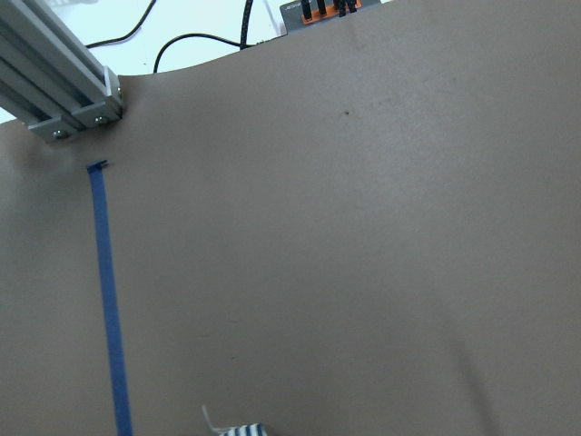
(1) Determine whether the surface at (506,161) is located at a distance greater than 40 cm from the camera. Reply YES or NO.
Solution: NO
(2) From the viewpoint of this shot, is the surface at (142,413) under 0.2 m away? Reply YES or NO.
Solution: NO
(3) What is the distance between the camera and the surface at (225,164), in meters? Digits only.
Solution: 0.292
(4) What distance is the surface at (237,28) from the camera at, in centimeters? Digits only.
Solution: 45.2
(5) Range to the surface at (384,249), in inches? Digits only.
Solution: 10.2
